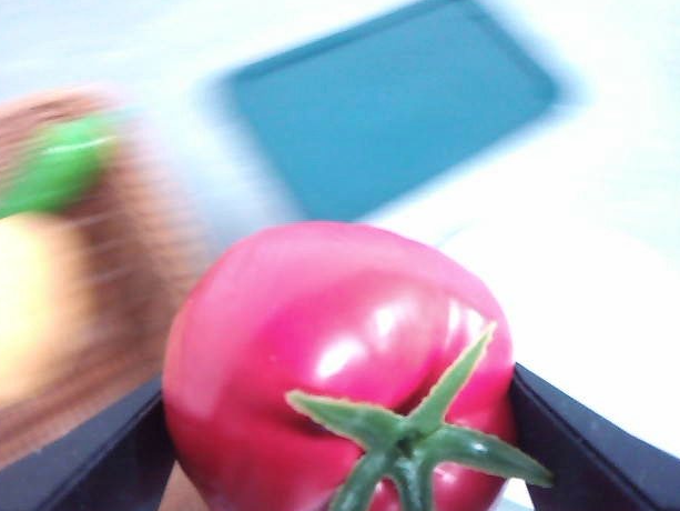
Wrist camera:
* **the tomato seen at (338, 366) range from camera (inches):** 4
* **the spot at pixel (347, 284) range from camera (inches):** 4
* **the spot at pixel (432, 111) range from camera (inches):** 16
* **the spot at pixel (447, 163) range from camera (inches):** 15
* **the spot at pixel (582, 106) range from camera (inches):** 17
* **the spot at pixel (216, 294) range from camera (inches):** 4
